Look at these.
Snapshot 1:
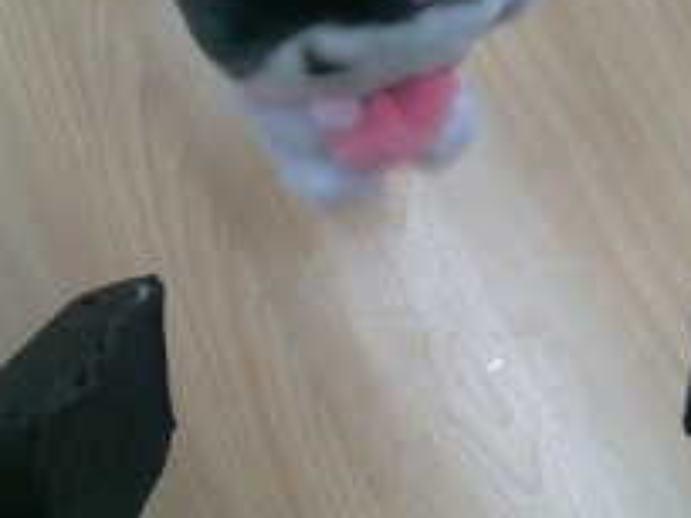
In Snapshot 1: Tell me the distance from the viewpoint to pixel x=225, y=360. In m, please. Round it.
0.24 m
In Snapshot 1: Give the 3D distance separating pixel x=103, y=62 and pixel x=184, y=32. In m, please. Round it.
0.03 m
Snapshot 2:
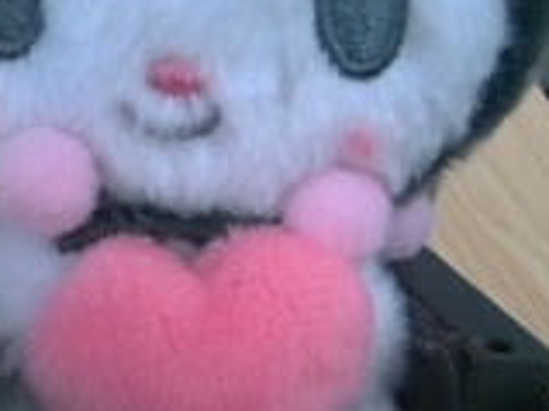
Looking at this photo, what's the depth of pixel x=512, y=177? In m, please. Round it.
0.37 m
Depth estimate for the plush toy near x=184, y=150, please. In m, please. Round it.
0.07 m
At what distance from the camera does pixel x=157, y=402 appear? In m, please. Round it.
0.07 m
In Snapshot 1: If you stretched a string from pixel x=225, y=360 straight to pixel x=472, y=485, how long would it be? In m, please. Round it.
0.09 m
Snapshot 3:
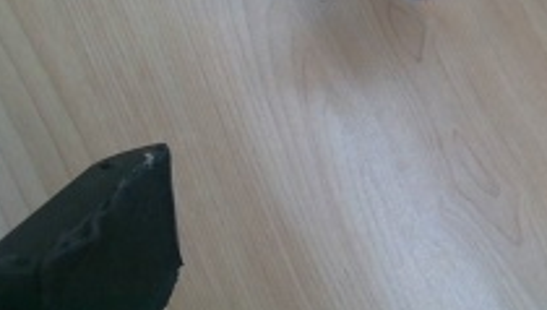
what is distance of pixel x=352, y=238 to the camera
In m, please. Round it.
0.25 m
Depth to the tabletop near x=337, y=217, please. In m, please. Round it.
0.25 m
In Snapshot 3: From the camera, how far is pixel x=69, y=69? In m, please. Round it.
0.26 m
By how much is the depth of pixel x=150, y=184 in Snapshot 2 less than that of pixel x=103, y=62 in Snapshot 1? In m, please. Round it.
0.17 m
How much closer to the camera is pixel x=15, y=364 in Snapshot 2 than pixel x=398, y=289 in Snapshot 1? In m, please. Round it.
0.17 m
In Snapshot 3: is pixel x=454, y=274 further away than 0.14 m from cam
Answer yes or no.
yes
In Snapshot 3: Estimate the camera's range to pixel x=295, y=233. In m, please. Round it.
0.25 m
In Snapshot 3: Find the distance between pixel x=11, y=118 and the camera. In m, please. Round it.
0.26 m
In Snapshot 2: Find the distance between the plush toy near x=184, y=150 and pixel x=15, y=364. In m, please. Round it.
0.03 m
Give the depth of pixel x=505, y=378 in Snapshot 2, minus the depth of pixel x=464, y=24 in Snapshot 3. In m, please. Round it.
-0.19 m
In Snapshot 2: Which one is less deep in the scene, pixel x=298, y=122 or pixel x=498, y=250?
pixel x=298, y=122
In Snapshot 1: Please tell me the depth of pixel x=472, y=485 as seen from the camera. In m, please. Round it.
0.24 m
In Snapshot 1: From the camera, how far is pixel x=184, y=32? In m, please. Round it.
0.25 m
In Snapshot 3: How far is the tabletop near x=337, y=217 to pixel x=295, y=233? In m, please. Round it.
0.02 m
